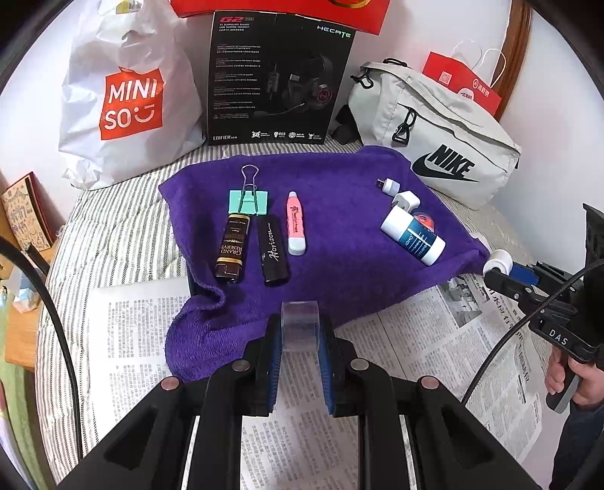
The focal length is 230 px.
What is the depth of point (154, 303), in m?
0.17
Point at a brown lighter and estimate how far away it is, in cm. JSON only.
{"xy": [231, 247], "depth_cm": 20.5}
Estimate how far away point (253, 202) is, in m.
0.24
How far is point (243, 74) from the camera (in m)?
0.25
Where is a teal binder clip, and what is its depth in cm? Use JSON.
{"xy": [248, 202], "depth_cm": 23.9}
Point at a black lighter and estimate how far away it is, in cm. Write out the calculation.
Position in the image: (273, 251)
Edge pixels: (260, 252), (283, 248)
Span in pixels = sqrt((283 - 260)^2 + (252 - 248)^2) = 23 px
Real span: about 2.2 cm
Depth = focal length * real span / span in pixels = 230 * 2.2 / 23 = 22.0 cm
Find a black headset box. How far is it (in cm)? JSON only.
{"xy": [279, 79], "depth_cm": 26.7}
